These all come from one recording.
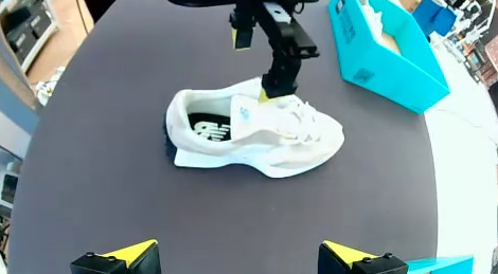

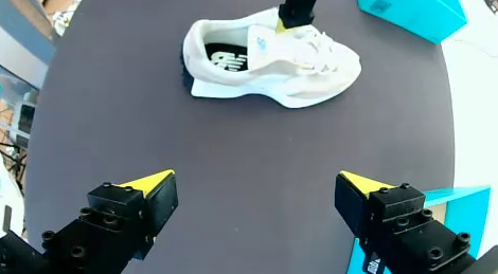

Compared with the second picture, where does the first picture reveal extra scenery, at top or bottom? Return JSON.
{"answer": "top"}
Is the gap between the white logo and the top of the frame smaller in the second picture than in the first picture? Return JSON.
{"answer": "yes"}
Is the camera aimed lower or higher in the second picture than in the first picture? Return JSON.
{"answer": "lower"}
